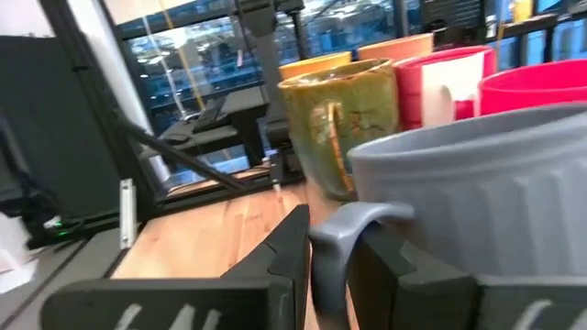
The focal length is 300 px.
Question: How far is the fingertip position from the orange-yellow cup at (413, 46)?
A) 27.8 centimeters
B) 53.0 centimeters
C) 100.8 centimeters
Answer: A) 27.8 centimeters

Question: What distance separates the red cup at (516, 82) from the camera?
A) 9.8 centimeters
B) 21.1 centimeters
Answer: B) 21.1 centimeters

Question: how far sideways is the red cup at (516, 82) from the tool tip
A) right 14.5 centimeters
B) left 14.5 centimeters
Answer: A) right 14.5 centimeters

Question: How far is the red cup at (516, 82) displaced vertically from the end effector's aim, in the end effector frame?
A) up 3.7 centimeters
B) down 3.7 centimeters
Answer: A) up 3.7 centimeters

